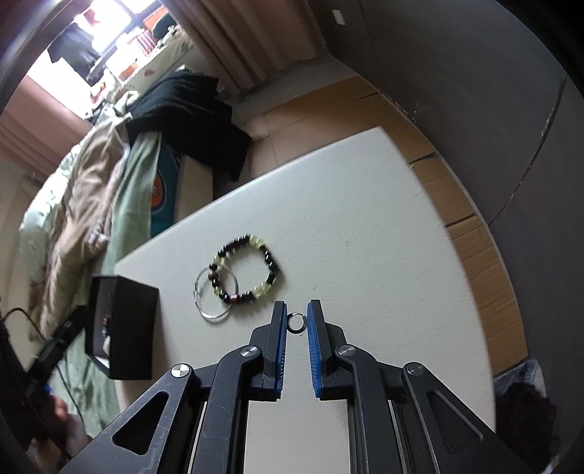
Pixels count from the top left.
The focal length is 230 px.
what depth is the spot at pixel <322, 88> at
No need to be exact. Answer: Approximately 94 centimetres.
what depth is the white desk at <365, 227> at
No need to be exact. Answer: Approximately 16 centimetres.
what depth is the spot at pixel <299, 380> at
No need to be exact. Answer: Approximately 14 centimetres.
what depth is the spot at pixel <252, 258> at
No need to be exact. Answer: Approximately 19 centimetres.
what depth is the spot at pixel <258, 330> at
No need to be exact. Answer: Approximately 10 centimetres.
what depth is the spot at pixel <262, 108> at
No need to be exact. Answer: Approximately 106 centimetres.
